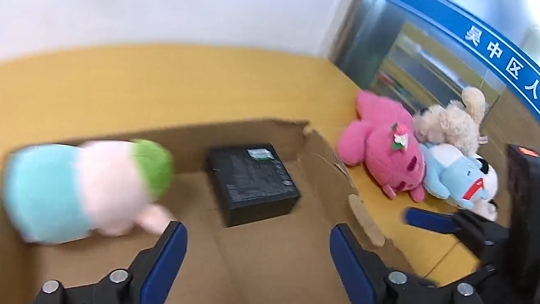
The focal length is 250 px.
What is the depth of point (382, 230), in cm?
38.5
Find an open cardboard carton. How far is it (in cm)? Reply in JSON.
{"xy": [240, 288], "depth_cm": 25.8}
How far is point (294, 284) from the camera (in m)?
0.277
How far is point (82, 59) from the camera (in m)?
0.490
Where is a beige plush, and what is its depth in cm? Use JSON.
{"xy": [452, 119], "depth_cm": 43.0}
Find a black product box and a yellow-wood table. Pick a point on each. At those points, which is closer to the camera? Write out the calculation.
Black product box: pixel (254, 183), depth ≈ 31.2 cm
Yellow-wood table: pixel (112, 86), depth ≈ 44.9 cm
Comparison: 31.2 < 44.9
Closer: black product box
